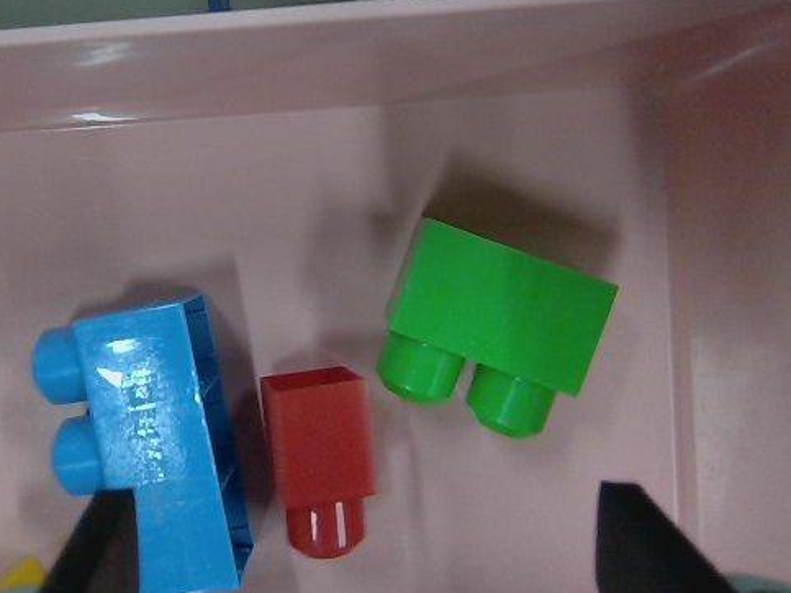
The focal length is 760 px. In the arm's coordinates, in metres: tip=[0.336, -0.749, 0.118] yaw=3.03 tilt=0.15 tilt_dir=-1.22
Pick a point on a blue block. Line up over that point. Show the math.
Blue block: at (159, 452)
Where the gripper would land: (363, 416)
Gap right in the image ≈ -0.065 m
Gap up in the image ≈ -0.010 m
Image right, in the arm's axes = (cos(yaw), sin(yaw)) = (cos(3.03), sin(3.03)) = (-0.994, 0.111)
Image up, in the arm's axes = (-sin(yaw), cos(yaw)) = (-0.111, -0.994)
Move = gap right × image right + gap up × image up = -0.065 × (-0.994, 0.111) + (-0.010) × (-0.111, -0.994) = (0.066, 0.003) m
Goal = tip + move = (0.336, -0.749) + (0.066, 0.003) = (0.402, -0.746) m
Distance to move = √(0.066² + 0.003²) = 0.066 m
Lined up before the move (within 0.02 m)? 0.066 ≥ 0.02, so no
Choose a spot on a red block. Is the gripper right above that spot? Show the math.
Red block: at (320, 456)
Where the gripper would land: (363, 416)
Gap right in the image ≈ -0.014 m
Gap up in the image ≈ -0.013 m
Image right, in the arm's axes = (cos(yaw), sin(yaw)) = (cos(3.03), sin(3.03)) = (-0.994, 0.111)
Image up, in the arm's axes = (-sin(yaw), cos(yaw)) = (-0.111, -0.994)
Move = gap right × image right + gap up × image up = -0.014 × (-0.994, 0.111) + (-0.013) × (-0.111, -0.994) = (0.015, 0.011) m
Goal = tip + move = (0.336, -0.749) + (0.015, 0.011) = (0.351, -0.738) m
Distance to move = √(0.015² + 0.011²) = 0.019 m
Lined up (within 0.02 m)? 0.019 < 0.02, so yes
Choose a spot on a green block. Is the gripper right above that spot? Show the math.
Green block: at (498, 325)
Where the gripper would land: (363, 416)
Gap right in the image ≈ 0.043 m
Gap up in the image ≈ 0.028 m
Image right, in the arm's axes = (cos(yaw), sin(yaw)) = (cos(3.03), sin(3.03)) = (-0.994, 0.111)
Image up, in the arm's axes = (-sin(yaw), cos(yaw)) = (-0.111, -0.994)
Move = gap right × image right + gap up × image up = 0.043 × (-0.994, 0.111) + 0.028 × (-0.111, -0.994) = (-0.046, -0.023) m
Goal = tip + move = (0.336, -0.749) + (-0.046, -0.023) = (0.290, -0.772) m
Distance to move = √((-0.046)² + (-0.023)²) = 0.051 m
Lined up (within 0.02 m)? 0.051 ≥ 0.02, so no
